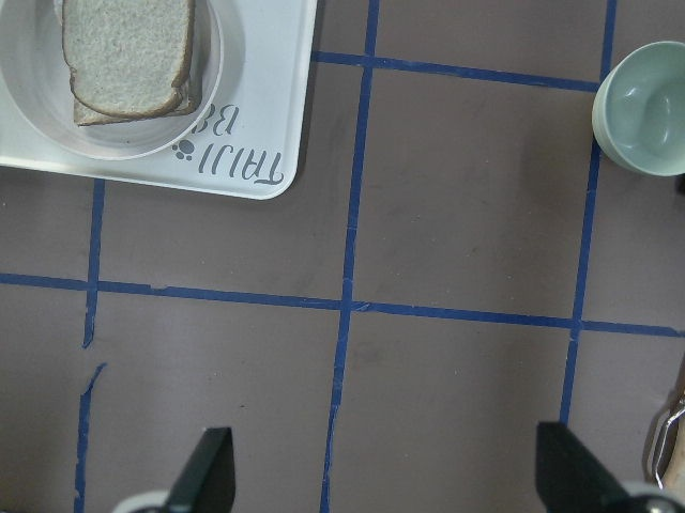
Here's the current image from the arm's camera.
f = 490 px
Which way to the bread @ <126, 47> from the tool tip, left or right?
left
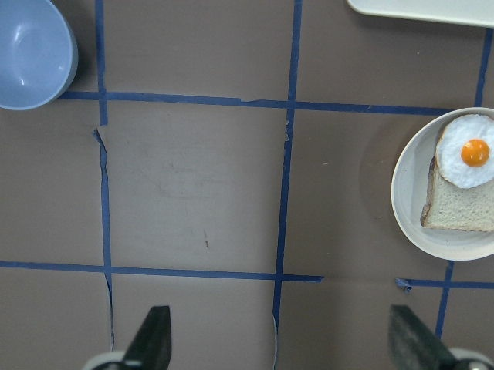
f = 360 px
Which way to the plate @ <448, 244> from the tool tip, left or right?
right
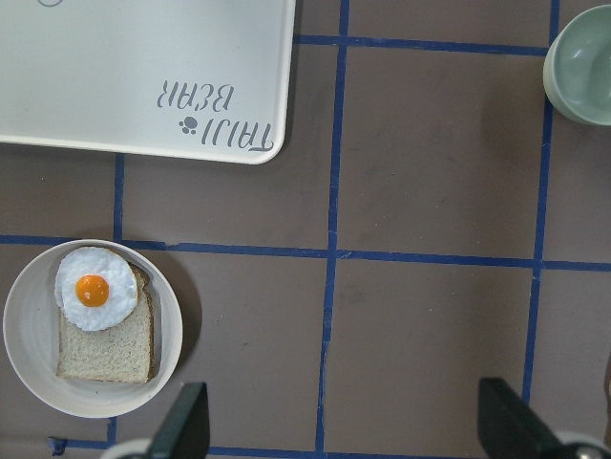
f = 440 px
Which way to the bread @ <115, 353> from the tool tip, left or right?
left
